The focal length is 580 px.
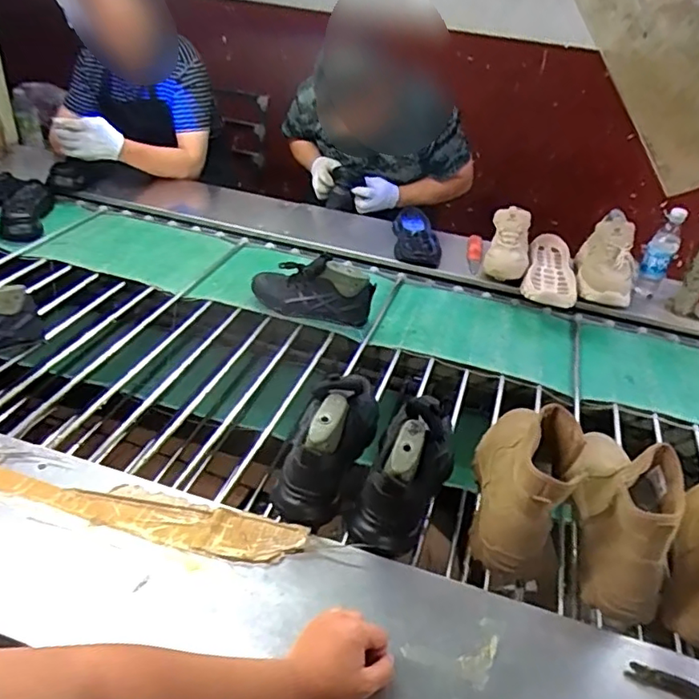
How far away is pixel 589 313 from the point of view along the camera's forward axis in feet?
4.73

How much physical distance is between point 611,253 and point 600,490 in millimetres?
814

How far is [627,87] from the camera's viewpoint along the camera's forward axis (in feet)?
1.01

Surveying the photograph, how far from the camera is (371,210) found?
1908 mm

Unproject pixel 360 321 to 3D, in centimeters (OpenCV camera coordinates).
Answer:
(2.4, -6.3, 128.8)

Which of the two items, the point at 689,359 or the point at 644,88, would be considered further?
the point at 689,359

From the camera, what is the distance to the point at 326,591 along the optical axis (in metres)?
0.69

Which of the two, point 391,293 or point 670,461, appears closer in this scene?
point 670,461

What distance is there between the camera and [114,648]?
0.43m

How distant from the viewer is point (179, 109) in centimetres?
212.1

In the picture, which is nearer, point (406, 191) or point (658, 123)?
point (658, 123)

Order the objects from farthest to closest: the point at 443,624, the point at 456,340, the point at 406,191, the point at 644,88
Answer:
the point at 406,191, the point at 456,340, the point at 443,624, the point at 644,88

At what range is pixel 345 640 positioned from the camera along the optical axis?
58.4 cm

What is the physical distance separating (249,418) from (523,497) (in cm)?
103.3

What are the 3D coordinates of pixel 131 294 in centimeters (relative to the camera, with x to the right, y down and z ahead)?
(-54.4, -13.7, 144.6)

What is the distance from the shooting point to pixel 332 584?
0.70 metres

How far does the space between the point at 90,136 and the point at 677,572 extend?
1.79m

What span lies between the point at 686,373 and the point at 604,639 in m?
0.78

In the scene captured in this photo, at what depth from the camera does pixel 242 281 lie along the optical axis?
143.5 cm

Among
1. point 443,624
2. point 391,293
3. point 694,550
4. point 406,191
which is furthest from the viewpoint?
point 406,191

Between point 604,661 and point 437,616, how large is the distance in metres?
0.19

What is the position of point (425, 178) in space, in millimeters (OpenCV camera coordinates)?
(252, -570, 1926)

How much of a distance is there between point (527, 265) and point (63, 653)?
51.85 inches
